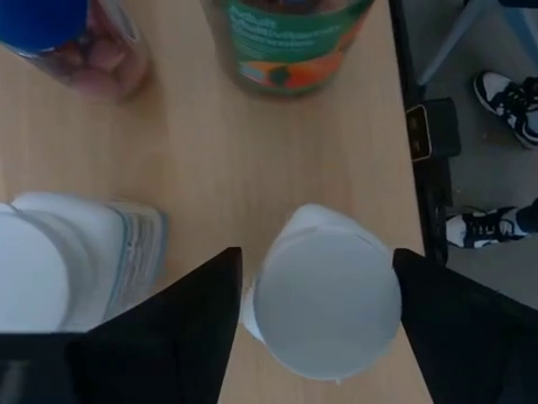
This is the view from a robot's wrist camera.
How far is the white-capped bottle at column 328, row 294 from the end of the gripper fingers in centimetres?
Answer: 1.9 cm
